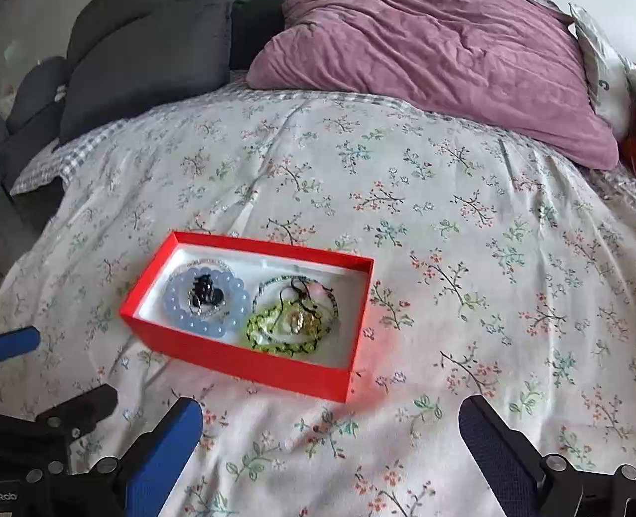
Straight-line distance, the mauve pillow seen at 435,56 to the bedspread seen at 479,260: 45.4 centimeters.
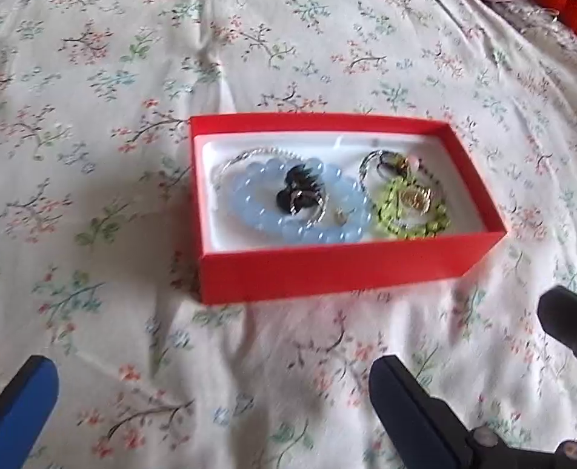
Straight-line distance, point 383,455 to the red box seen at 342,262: 11.0 centimeters.
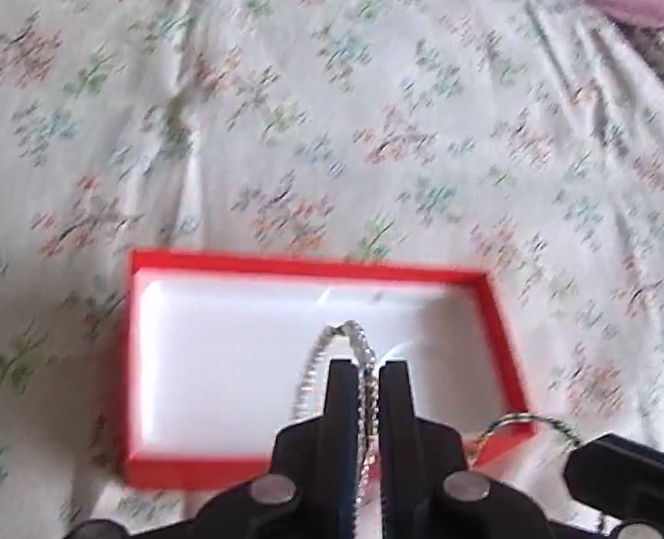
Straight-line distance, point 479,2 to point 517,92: 11.2 centimeters.
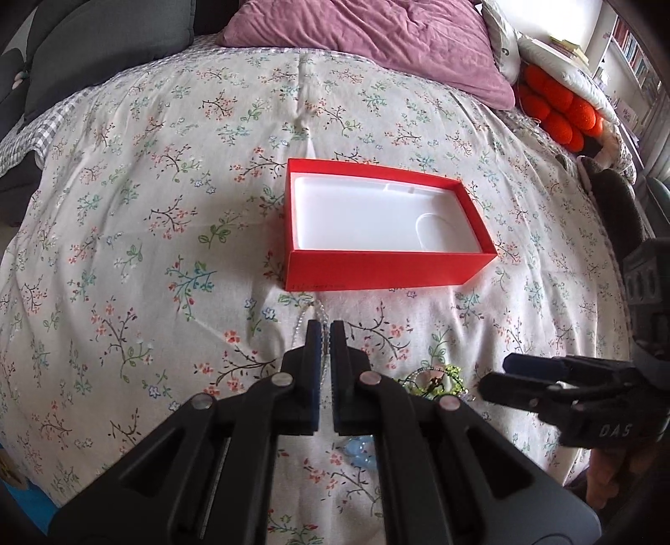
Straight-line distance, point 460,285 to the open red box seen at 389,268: 10.4 centimeters.
